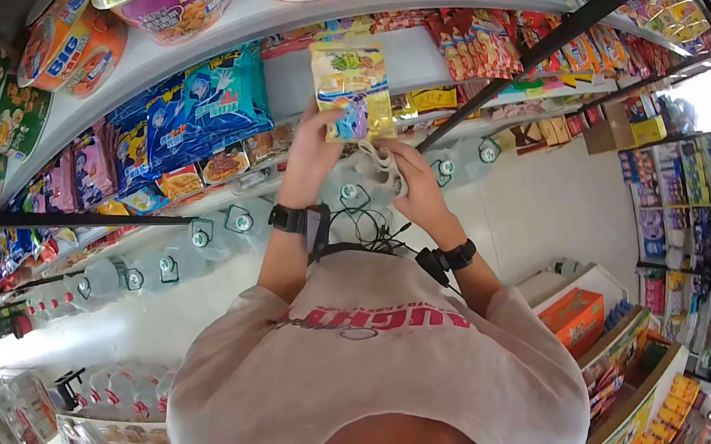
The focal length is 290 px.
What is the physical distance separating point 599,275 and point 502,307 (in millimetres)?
1491

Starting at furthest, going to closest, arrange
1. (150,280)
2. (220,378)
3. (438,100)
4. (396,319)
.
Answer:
1. (150,280)
2. (438,100)
3. (396,319)
4. (220,378)

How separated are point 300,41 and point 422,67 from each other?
27.1cm

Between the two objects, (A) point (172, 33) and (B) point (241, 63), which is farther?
(B) point (241, 63)

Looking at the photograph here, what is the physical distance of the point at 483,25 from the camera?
0.457 m

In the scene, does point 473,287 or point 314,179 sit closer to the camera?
point 314,179

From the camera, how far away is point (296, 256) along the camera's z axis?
432 mm

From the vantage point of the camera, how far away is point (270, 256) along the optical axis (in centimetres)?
42.8

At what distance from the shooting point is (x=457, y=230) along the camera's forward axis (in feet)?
1.456

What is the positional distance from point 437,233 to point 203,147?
42.8 cm

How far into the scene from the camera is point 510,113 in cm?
114.9

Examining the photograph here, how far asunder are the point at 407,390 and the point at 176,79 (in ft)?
2.048

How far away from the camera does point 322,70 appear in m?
0.383

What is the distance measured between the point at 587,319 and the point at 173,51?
1.665 meters

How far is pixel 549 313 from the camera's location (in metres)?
1.102

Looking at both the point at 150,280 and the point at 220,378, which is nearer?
the point at 220,378

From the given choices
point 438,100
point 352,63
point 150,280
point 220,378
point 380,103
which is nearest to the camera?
point 220,378

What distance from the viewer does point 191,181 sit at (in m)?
0.768

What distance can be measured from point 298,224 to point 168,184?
61.2 cm

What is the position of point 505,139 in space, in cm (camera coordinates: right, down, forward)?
(80.6, -44.9, 136.8)

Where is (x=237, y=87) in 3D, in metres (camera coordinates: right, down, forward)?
(-0.188, -0.212, 0.396)

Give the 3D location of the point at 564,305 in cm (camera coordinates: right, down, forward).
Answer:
(100.8, 40.7, 109.0)

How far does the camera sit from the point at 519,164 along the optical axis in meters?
1.703
